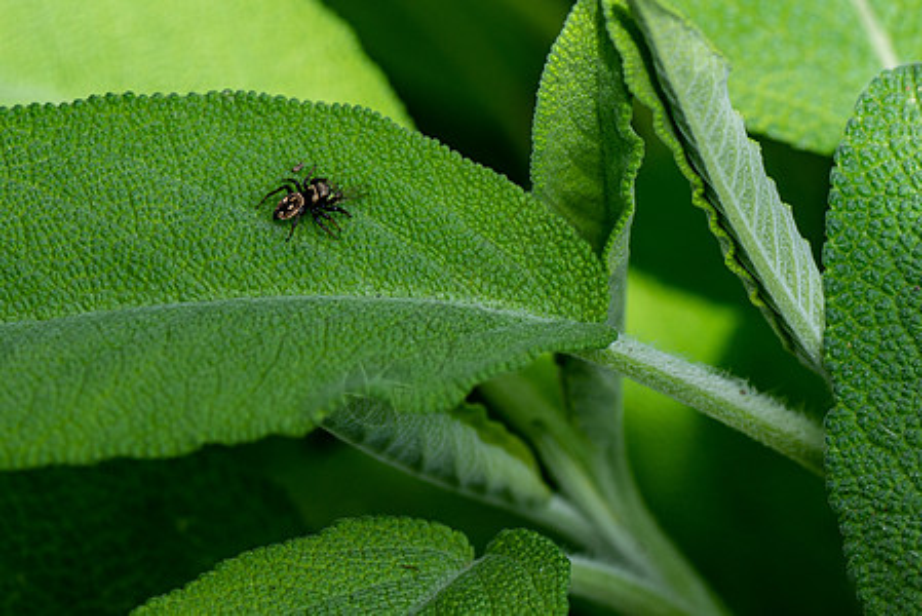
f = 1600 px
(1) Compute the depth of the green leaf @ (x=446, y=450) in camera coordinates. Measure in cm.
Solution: 12.7
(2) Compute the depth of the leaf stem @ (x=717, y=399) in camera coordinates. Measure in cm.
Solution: 11.9
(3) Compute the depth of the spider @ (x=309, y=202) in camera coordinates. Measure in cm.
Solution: 11.5
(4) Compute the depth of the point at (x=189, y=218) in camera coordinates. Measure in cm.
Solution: 11.5
